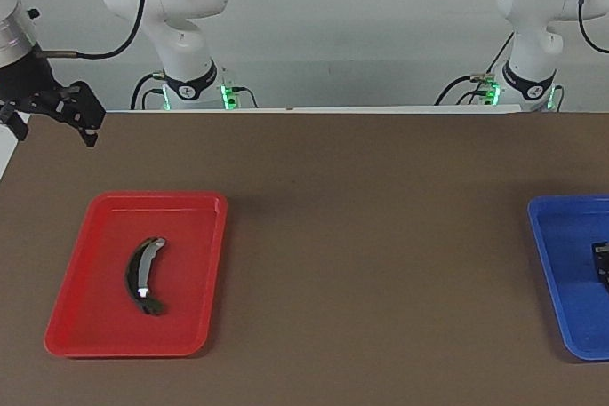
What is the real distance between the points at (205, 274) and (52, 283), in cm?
26.9
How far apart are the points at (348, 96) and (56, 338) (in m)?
1.384
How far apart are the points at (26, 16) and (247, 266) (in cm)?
55.1
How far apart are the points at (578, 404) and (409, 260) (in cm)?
36.9
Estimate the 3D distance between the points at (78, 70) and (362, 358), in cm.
156.2
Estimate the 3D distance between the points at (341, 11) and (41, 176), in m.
1.036
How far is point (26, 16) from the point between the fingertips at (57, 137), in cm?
19.9
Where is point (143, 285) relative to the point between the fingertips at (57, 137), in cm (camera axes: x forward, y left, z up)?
22.7, -2.4, -22.6
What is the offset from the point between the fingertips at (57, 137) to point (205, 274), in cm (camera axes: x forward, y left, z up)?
25.4, -12.5, -21.0
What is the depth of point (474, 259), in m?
1.027
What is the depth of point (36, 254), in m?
1.014
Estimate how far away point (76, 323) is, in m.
0.932
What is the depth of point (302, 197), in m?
1.105
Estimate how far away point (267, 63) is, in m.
1.898
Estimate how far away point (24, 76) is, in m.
0.592
